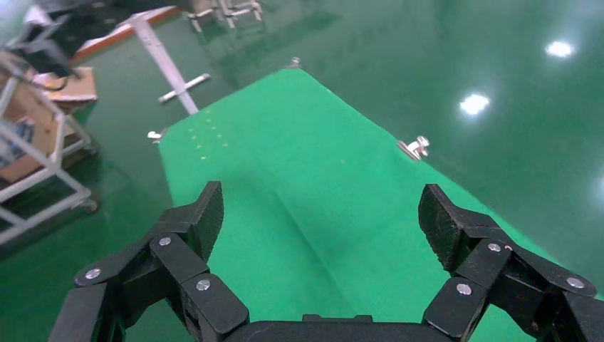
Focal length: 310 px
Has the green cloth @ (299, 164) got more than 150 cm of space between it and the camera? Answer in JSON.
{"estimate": false}
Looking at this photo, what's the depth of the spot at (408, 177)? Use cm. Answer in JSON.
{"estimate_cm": 71.2}
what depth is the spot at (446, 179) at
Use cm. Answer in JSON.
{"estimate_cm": 68.0}
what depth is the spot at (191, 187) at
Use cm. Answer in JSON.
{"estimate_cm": 96.1}
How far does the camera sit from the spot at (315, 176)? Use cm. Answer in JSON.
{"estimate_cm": 81.6}
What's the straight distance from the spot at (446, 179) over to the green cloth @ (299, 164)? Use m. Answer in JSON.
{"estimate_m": 0.377}
